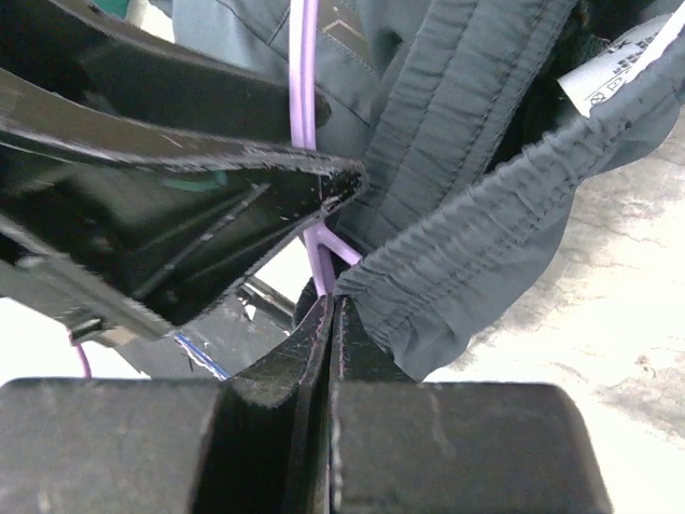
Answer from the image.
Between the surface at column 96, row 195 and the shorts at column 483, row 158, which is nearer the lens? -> the surface at column 96, row 195
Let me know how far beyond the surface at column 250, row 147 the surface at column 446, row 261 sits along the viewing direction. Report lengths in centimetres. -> 2.1 centimetres
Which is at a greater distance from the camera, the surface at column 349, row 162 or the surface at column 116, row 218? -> the surface at column 349, row 162
